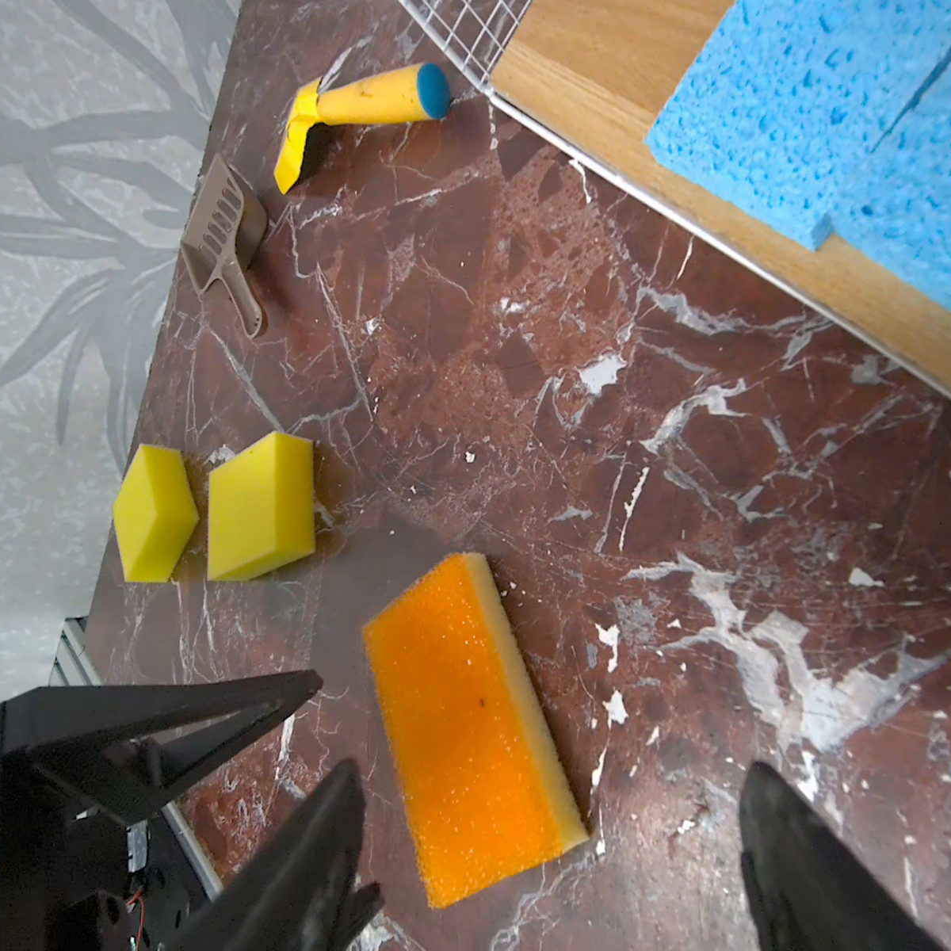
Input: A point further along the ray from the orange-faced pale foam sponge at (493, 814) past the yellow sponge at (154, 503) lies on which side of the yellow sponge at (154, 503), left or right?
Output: left
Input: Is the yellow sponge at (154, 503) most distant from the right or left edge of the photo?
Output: right
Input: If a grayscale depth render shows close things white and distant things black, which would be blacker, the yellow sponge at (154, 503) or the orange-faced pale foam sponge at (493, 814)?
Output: the yellow sponge
